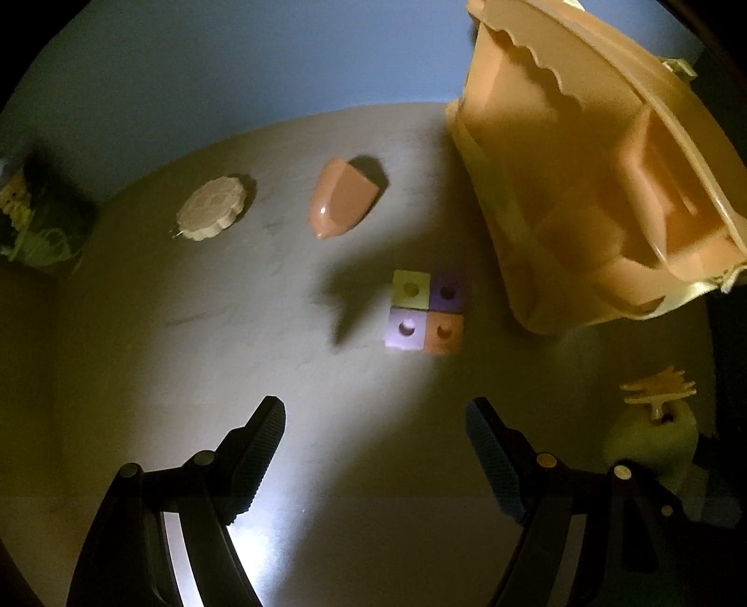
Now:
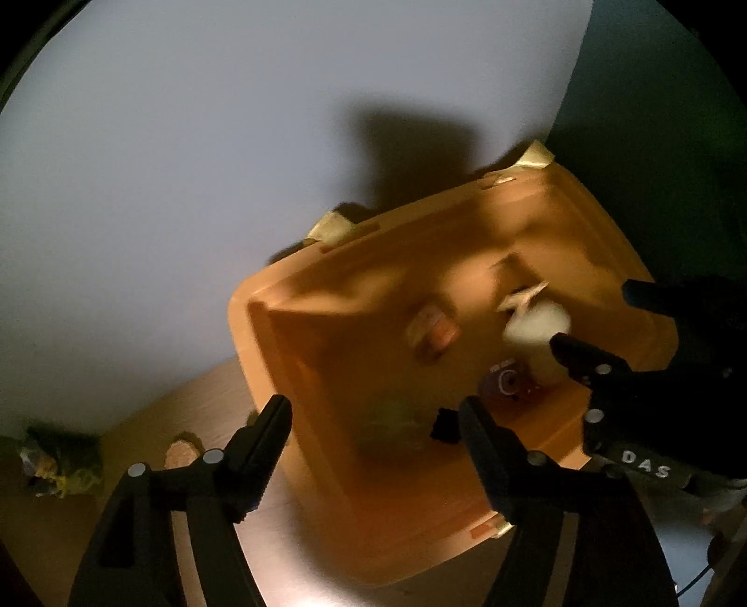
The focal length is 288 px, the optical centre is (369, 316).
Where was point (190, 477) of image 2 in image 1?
on the gripper
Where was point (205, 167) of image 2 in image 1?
out of view
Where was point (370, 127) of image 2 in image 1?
out of view
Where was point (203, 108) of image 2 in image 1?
out of view
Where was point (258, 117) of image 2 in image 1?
out of view
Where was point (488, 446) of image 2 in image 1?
on the gripper
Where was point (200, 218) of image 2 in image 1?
out of view
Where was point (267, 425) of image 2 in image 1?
on the gripper
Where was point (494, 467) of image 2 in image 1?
on the gripper
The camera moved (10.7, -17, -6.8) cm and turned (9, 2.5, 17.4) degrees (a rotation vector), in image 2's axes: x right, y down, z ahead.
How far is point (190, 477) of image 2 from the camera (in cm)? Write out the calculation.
In image 1: it moves with the camera, so can't triangulate
Depth by eye ≈ 6.0 cm
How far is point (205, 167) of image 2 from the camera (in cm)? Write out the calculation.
In image 1: out of view, so can't triangulate
Depth by eye ≈ 12.0 cm
